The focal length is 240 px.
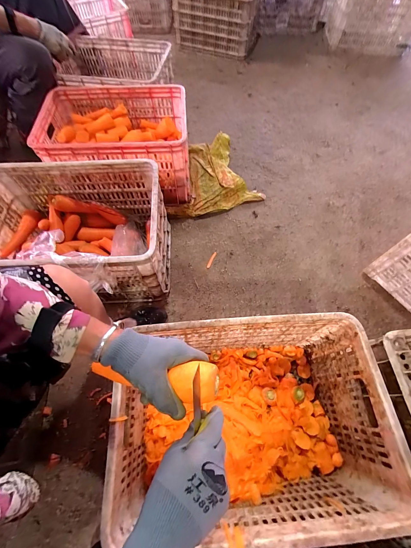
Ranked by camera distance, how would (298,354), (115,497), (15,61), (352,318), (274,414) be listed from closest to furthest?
(115,497) → (352,318) → (274,414) → (298,354) → (15,61)

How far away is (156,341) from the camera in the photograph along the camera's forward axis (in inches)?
12.37

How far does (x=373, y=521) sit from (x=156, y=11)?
2.536 meters

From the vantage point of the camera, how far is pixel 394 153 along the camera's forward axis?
3.697 feet

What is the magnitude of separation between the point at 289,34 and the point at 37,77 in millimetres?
1603

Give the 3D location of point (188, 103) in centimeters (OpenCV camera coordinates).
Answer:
(-9.0, -89.6, 128.3)

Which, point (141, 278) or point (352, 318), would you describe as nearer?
point (352, 318)

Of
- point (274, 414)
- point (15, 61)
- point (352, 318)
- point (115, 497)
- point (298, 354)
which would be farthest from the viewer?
point (15, 61)

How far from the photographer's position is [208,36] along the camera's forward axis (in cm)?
151.1

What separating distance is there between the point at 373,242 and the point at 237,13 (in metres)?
1.610

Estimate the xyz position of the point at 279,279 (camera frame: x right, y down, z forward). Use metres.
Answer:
(0.267, 0.021, 0.859)

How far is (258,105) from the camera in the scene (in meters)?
1.284

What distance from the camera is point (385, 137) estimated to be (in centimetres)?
117.7

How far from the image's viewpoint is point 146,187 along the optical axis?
0.798 m

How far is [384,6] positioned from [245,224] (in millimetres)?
1723

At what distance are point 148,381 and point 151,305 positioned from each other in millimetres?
543

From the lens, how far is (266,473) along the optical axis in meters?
0.495

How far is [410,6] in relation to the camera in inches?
54.76

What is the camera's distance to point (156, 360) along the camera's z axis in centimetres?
29.8

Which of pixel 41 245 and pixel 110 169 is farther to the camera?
pixel 110 169

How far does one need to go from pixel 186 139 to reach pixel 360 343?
75.5cm

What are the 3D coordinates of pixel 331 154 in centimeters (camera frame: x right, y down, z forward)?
(59.6, -56.3, 114.1)
